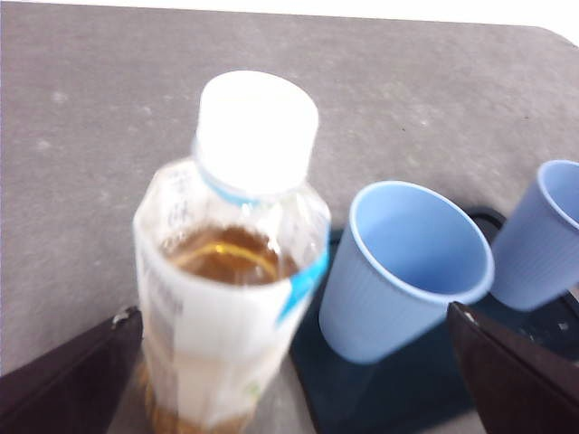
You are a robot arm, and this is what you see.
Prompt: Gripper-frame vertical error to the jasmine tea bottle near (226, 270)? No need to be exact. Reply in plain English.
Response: 13 mm up relative to the gripper axis.

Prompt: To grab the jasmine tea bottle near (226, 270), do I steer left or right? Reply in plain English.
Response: Going by the photo, left.

